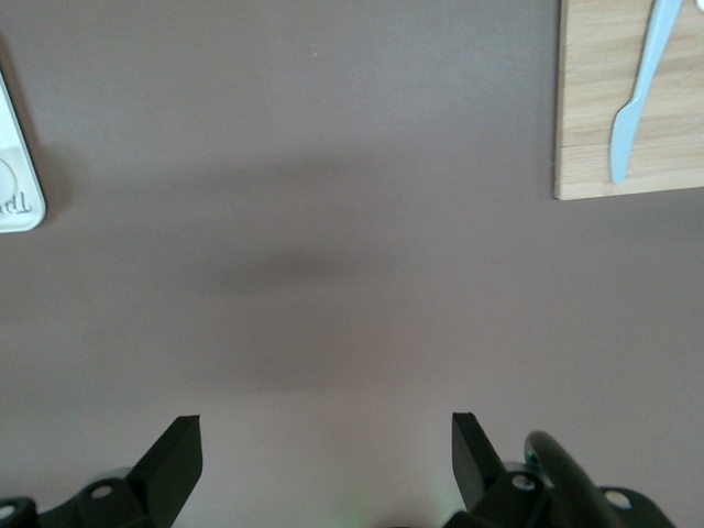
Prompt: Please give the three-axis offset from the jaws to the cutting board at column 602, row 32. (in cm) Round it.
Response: 25 centimeters right, 25 centimeters up, 26 centimeters forward

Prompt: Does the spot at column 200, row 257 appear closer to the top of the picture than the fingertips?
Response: yes

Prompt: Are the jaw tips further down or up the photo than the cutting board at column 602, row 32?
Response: down

